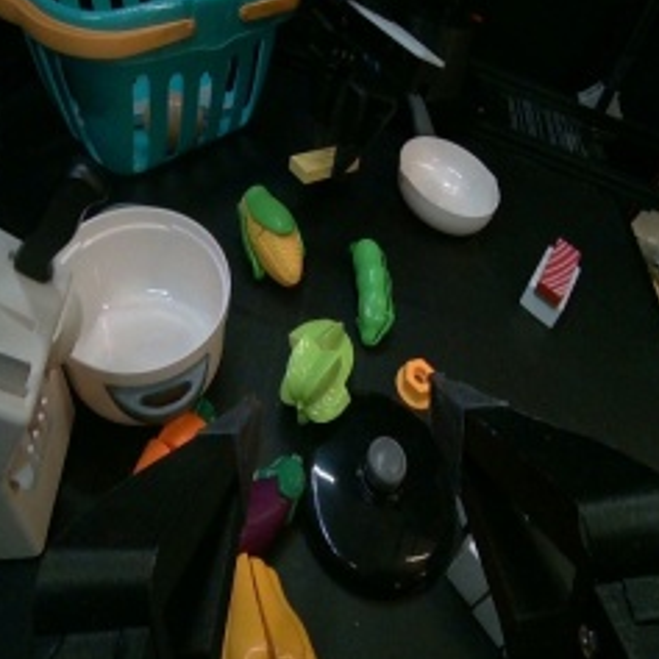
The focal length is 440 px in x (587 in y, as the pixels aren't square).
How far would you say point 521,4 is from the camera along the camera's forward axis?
2.229 ft

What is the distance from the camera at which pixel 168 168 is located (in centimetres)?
45.8

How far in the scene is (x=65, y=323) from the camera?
211mm

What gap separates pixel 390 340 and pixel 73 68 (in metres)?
0.310

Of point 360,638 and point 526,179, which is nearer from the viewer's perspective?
point 360,638

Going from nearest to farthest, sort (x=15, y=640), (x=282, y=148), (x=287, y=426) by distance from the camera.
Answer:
(x=15, y=640)
(x=287, y=426)
(x=282, y=148)

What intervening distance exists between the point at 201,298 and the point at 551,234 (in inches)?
16.66

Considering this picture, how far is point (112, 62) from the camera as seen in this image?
33.9 cm

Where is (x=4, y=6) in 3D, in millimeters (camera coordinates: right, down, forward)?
(-246, -184, 336)

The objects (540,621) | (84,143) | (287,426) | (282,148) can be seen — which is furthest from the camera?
(282,148)

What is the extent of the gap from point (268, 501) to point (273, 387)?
3.69 inches

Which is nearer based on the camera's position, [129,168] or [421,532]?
[421,532]

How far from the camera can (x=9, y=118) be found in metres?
0.452

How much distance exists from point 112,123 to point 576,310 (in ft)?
1.579

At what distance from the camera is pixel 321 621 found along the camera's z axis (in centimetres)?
26.2

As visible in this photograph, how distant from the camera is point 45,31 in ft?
1.054

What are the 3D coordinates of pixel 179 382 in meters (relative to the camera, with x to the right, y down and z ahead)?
(-0.093, 0.025, 0.273)

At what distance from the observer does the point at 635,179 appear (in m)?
0.625

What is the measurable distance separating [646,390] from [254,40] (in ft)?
1.522

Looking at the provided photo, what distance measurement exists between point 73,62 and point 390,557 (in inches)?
14.40

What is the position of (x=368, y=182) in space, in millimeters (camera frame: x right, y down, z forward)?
(46, -130, 515)

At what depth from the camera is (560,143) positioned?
652mm

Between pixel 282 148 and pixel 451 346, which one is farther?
pixel 282 148
